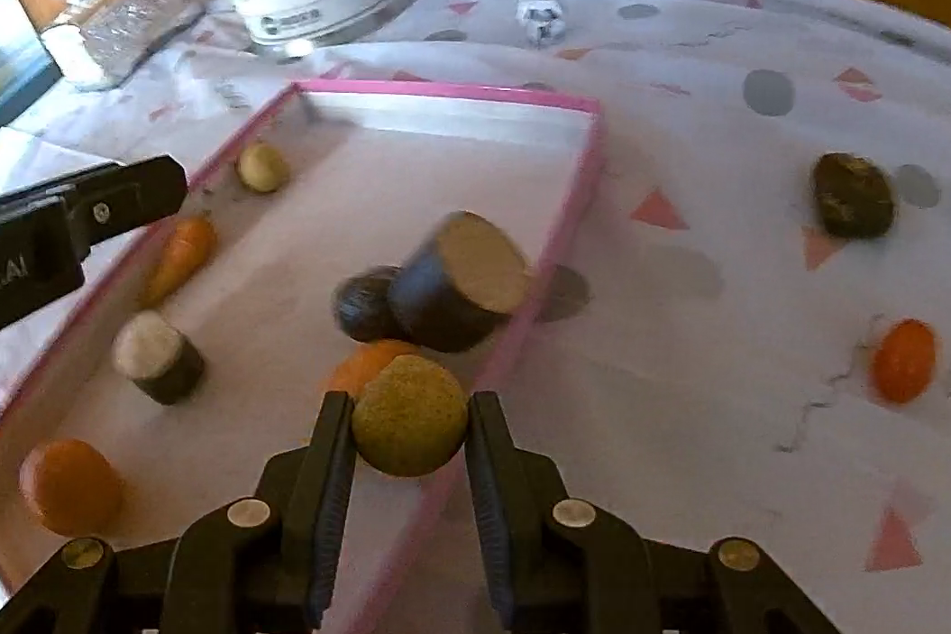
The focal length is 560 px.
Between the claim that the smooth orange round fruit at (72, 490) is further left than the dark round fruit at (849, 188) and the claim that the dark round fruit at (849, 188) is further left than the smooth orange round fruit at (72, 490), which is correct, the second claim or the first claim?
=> The first claim
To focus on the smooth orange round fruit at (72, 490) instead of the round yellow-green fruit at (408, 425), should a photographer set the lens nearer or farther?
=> Farther
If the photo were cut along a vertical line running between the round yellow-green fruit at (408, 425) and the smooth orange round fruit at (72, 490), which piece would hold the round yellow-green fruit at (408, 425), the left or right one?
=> Right
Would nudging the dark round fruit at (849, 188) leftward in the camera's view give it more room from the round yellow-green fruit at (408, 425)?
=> No
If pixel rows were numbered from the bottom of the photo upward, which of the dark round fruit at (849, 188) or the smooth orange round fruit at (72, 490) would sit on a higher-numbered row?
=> The dark round fruit
